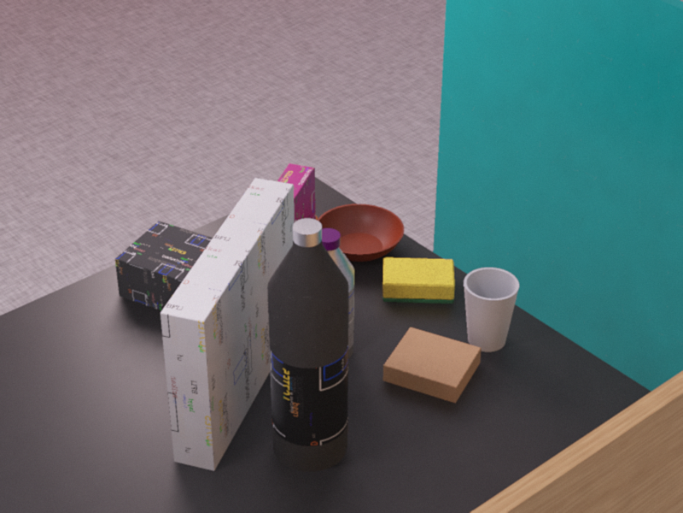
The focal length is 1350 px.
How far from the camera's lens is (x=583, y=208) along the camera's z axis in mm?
2049

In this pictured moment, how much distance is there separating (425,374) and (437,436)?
87 mm

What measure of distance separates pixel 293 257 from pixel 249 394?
27.7 centimetres

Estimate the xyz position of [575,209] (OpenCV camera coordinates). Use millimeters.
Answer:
(359, -73, 2063)

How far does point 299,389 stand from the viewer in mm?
1481

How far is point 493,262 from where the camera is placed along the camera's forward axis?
226.8cm

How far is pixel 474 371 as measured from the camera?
5.561 ft

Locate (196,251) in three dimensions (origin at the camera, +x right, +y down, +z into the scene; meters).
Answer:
(-0.194, -0.006, 1.800)

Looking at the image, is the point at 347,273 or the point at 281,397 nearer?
the point at 281,397

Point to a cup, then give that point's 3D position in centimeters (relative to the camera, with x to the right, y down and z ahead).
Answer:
(489, 306), at (18.5, 6.2, 167.7)

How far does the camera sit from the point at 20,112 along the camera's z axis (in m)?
3.863

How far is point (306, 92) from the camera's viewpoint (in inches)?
156.08

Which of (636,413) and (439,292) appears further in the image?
(439,292)

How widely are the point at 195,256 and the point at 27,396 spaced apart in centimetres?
29.0

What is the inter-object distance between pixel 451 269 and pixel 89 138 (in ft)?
6.974

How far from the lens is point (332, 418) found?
4.975 ft

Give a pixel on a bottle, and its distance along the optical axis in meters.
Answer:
[308,354], 1.451 meters

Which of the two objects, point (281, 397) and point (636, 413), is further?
point (281, 397)

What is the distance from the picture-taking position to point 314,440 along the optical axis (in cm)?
152.4
